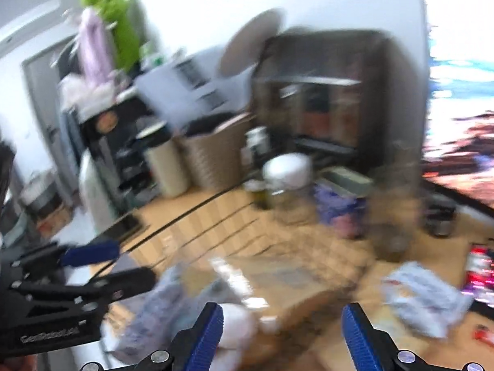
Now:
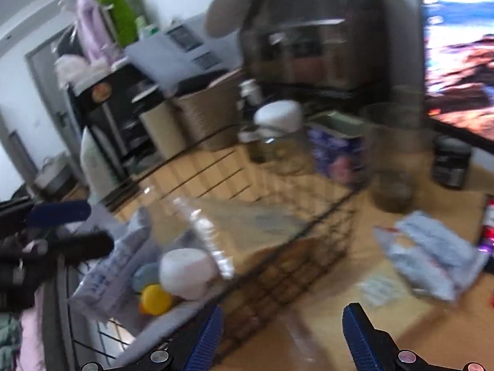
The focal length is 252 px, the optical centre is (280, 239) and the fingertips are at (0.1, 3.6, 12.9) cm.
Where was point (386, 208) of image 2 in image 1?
[384, 259]
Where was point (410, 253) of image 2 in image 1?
[408, 301]
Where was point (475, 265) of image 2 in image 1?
[460, 306]
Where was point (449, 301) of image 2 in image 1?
[439, 338]
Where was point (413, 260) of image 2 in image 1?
[411, 307]
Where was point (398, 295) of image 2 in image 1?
[398, 336]
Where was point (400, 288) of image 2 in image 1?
[400, 330]
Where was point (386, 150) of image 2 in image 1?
[384, 205]
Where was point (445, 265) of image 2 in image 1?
[437, 309]
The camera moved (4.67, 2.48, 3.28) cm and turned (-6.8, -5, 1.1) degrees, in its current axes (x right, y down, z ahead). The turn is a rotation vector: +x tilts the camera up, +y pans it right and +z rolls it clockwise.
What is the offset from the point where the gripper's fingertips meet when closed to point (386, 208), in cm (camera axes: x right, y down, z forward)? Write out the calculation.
Match in image 1: (384, 259)
Lens distortion: small
Without the rotation = (384, 259) rotated by (6.8, 5, -1.1) degrees = (411, 227)
Parallax in x = 411 − 386 = 25 px
Pixels from centre = 411 − 280 = 131 px
Depth = (focal length × move right − pixels from centre × move ahead) ÷ parallax = (252 × 4.67 − 131 × 3.28) ÷ 25 = (1176.84 − 429.68) ÷ 25 = 747.16 ÷ 25 = 29.9 cm
Right of the camera ≈ 13.4 cm
Down from the camera ≈ -3.9 cm
From the fingertips = (right, down, depth) − fingertips = (13.4, -3.9, 29.9) − (0.1, 3.6, 12.9) = (13.3, -7.5, 17.0) cm
Would closing now pinch that exact spot? no
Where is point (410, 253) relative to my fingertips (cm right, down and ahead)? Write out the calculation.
Match in image 1: (408, 301)
Lens distortion: too large to triangulate
Depth ≈ 20.8 cm
Right of the camera ≈ 11.8 cm
Down from the camera ≈ 1.3 cm
From the fingertips = (right, down, depth) − fingertips = (11.8, 1.3, 20.8) − (0.1, 3.6, 12.9) = (11.7, -2.3, 7.9) cm
Would closing now pinch that exact spot? no
